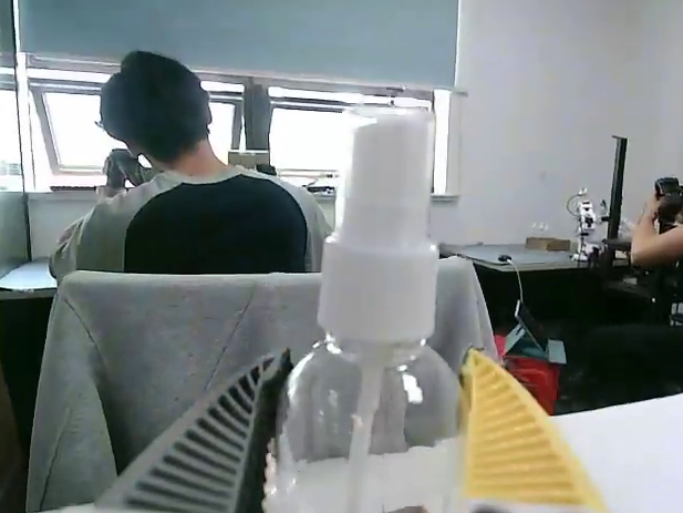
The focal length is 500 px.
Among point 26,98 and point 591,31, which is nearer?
point 26,98

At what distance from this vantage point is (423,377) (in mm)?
101

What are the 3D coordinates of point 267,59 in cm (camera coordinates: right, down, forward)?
(-33.2, -88.1, 224.8)

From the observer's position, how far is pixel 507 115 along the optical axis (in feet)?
8.732

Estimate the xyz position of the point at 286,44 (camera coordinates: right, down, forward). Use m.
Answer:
(-0.249, -0.949, 2.258)

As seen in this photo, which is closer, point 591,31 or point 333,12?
point 333,12

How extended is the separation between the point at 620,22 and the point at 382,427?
3292 millimetres

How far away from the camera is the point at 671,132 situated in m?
2.817

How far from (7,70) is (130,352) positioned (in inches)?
80.39

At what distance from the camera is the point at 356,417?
9.7 centimetres

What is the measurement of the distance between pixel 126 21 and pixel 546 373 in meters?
2.141

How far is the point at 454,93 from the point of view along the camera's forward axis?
2.578 meters

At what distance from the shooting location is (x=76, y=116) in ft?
7.188

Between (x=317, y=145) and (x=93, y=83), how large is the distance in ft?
3.415

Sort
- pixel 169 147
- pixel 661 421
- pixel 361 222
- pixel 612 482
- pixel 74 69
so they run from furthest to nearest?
pixel 74 69 → pixel 169 147 → pixel 661 421 → pixel 612 482 → pixel 361 222

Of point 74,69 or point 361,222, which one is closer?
point 361,222

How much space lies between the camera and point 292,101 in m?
2.483

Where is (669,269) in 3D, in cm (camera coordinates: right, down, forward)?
(123.7, 5.0, 188.9)

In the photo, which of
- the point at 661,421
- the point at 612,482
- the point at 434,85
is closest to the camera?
the point at 612,482

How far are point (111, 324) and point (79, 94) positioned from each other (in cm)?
206.9

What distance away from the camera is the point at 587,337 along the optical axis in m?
1.881

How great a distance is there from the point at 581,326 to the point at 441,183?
3.229 feet

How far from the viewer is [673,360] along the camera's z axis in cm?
161.1
